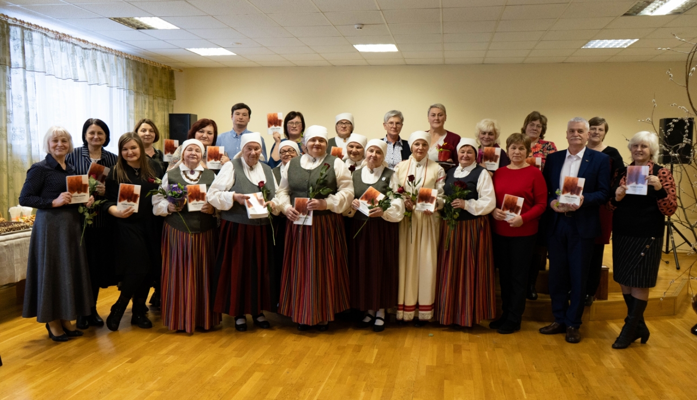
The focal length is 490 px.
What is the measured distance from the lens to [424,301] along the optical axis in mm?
3977

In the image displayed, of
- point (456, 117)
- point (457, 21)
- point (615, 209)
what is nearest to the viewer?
point (615, 209)

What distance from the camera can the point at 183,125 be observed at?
8844mm

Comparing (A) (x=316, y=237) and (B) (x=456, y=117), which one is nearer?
(A) (x=316, y=237)

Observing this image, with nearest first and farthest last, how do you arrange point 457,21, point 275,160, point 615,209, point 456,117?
point 615,209 < point 275,160 < point 457,21 < point 456,117

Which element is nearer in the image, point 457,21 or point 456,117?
point 457,21

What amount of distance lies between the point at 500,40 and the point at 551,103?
232 centimetres

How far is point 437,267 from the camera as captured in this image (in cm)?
397

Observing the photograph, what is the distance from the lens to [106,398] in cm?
281

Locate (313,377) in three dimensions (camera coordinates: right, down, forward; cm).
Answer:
(-22, 112, 311)

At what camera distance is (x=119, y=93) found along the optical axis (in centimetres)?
820

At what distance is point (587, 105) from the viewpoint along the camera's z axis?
856 centimetres

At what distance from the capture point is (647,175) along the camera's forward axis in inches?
130

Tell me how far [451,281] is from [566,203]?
1.05m

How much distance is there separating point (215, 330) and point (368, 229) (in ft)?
4.87

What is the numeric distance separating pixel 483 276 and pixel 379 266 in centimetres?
83

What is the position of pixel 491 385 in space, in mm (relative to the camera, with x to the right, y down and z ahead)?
(881, 1138, 3023)

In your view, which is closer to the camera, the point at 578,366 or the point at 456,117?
the point at 578,366

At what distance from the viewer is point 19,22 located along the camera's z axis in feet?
20.3

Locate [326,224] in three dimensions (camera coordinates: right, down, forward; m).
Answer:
(-0.17, 0.19, 3.77)

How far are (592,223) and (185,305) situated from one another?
123 inches

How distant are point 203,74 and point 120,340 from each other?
705 centimetres

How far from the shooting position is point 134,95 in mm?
8516
